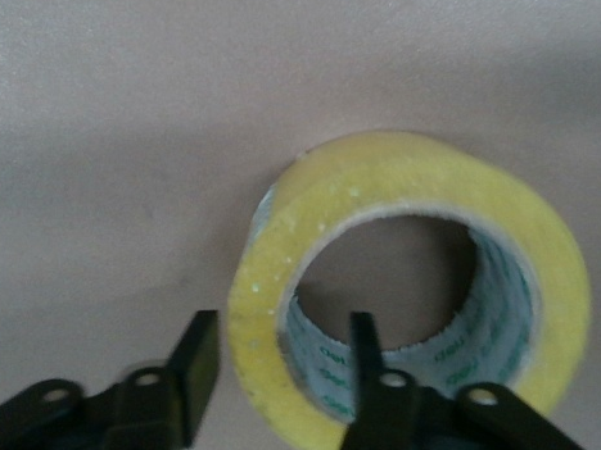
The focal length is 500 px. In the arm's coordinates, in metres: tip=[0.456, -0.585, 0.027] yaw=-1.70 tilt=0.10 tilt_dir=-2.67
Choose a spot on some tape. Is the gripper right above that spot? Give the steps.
Tape: at (516, 335)
Going straight down, the gripper lands at: (282, 358)
Error right in the image ≈ 0.076 m
Error up in the image ≈ 0.008 m
Image right, in the arm's axes = (cos(yaw), sin(yaw)) = (cos(-1.70), sin(-1.70)) = (-0.129, -0.992)
Image up, in the arm's axes = (-sin(yaw), cos(yaw)) = (0.992, -0.129)
Move = error right · image right + error up · image up = 0.076 · (-0.129, -0.992) + 0.008 · (0.992, -0.129) = (-0.002, -0.076) m
Target = tip + move = (0.456, -0.585) + (-0.002, -0.076) = (0.454, -0.661) m
Length of the move = √((-0.002)² + (-0.076)²) = 0.076 m
Lined up (within 0.02 m)? 0.076 ≥ 0.02, so no
